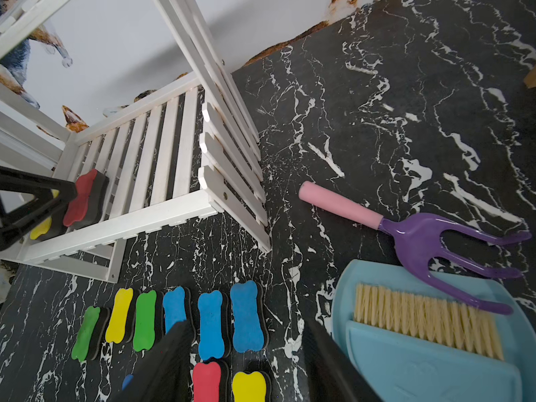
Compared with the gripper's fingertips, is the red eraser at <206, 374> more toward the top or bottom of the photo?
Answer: Bottom
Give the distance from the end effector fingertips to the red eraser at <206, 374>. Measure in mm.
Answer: About 220 millimeters
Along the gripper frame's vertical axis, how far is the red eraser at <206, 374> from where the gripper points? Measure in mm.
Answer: Down by 194 millimeters
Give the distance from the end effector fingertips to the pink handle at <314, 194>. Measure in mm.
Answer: About 224 millimeters
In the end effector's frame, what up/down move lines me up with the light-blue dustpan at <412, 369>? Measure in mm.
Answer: Down by 123 millimeters
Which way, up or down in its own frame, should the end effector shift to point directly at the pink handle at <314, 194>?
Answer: Down
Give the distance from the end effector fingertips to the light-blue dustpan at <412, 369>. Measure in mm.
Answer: About 195 millimeters
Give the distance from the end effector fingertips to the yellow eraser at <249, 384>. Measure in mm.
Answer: About 201 millimeters
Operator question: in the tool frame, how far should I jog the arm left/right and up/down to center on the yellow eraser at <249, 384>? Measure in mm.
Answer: Left by 3 millimeters, down by 186 millimeters
